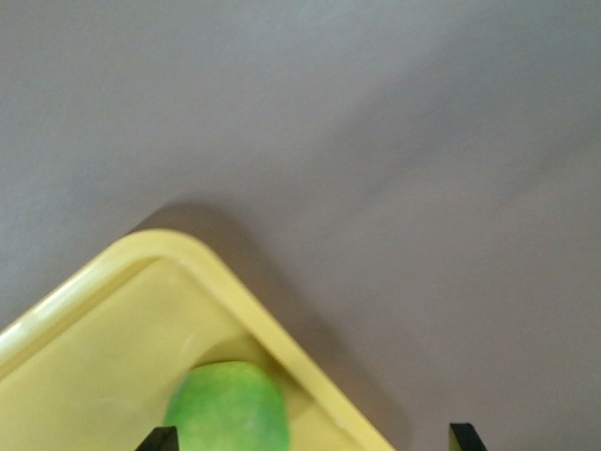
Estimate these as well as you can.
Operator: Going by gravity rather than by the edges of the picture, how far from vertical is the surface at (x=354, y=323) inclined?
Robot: Approx. 90°.
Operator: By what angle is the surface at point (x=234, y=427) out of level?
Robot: Approx. 44°.
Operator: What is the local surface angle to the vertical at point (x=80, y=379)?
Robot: Approx. 89°.
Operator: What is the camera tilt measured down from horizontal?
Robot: Approx. 74°.
